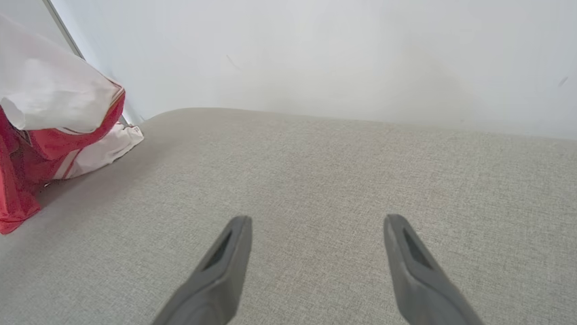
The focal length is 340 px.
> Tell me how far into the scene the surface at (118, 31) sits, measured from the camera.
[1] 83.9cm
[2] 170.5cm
1
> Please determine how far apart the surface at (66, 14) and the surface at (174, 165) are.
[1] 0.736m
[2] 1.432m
1
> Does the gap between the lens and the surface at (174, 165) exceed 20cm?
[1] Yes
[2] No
1
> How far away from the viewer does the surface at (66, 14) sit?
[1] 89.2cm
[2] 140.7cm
1
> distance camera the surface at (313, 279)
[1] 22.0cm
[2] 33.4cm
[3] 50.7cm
1
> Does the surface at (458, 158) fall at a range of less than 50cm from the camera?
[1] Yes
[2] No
1
